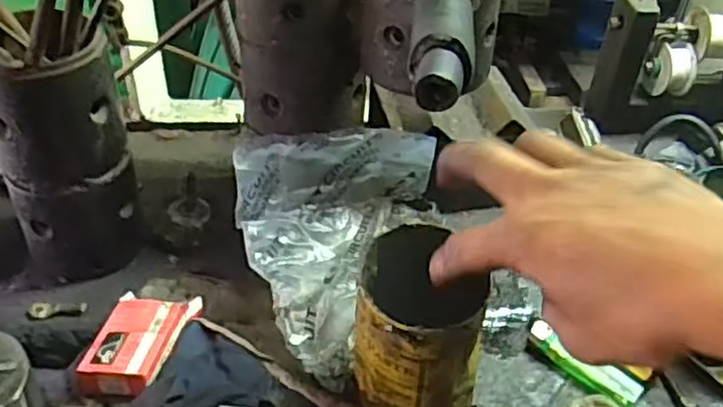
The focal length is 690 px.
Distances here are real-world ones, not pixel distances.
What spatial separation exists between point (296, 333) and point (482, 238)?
0.183m

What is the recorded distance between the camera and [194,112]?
669 mm

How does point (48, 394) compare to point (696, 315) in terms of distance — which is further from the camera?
point (48, 394)

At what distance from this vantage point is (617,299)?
258 mm

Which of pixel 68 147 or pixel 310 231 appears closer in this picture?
pixel 68 147

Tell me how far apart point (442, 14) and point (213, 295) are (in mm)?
277

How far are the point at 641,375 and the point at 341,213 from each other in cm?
23.5

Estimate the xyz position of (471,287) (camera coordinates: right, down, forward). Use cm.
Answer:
(5.8, 4.3, 36.0)

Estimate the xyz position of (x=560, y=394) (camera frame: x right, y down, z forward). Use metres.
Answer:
(0.130, 0.123, 0.449)

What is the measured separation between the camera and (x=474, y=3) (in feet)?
1.133

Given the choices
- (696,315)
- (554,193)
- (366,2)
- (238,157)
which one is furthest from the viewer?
(238,157)

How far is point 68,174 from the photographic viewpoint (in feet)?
1.507

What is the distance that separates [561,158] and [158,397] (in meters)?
0.264

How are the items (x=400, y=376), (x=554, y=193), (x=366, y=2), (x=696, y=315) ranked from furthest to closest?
(x=366, y=2) > (x=400, y=376) > (x=554, y=193) > (x=696, y=315)

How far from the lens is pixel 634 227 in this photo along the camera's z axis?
0.257m

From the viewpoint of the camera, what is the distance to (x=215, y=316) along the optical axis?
1.610ft

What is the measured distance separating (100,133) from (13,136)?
1.89 inches

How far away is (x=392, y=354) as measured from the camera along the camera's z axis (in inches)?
14.58

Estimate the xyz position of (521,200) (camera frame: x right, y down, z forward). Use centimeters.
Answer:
(7.3, -0.1, 30.6)

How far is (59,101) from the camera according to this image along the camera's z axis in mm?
427

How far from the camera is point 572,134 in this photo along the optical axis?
24.79 inches

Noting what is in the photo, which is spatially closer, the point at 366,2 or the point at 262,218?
the point at 366,2

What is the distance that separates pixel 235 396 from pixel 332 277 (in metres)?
0.093
